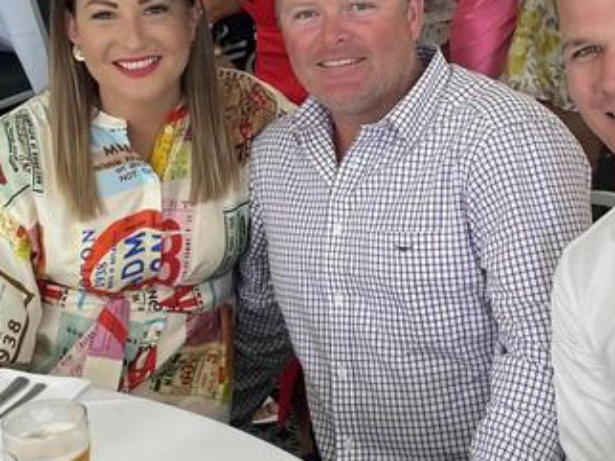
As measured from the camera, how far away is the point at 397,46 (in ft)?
6.40

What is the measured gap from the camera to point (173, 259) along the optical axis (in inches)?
83.4

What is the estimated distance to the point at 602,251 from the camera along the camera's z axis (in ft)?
5.12

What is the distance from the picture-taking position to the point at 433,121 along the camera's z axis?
73.7 inches

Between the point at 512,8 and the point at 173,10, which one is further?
the point at 512,8

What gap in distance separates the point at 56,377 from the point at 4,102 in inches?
115

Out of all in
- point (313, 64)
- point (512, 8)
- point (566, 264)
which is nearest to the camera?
point (566, 264)

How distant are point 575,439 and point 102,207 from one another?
34.4 inches

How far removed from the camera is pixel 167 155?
215cm

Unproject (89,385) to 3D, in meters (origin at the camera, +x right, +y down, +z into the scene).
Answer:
(-0.30, 0.21, 1.74)

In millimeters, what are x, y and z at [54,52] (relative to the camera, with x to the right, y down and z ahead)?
(-418, -295, 2140)

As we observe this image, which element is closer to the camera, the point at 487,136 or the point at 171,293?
the point at 487,136

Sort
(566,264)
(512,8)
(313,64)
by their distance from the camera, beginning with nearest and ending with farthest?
(566,264) < (313,64) < (512,8)

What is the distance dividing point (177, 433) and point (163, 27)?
2.55 ft

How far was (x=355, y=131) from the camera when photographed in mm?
1992

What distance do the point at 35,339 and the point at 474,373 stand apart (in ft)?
2.43

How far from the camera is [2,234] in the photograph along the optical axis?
6.78 ft

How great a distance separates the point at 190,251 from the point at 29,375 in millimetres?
447

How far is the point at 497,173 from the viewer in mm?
1805

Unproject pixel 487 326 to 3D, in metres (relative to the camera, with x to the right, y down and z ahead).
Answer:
(0.27, 0.14, 1.88)

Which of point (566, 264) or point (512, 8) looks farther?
point (512, 8)

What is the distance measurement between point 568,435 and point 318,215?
0.55 metres

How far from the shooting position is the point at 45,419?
1436mm
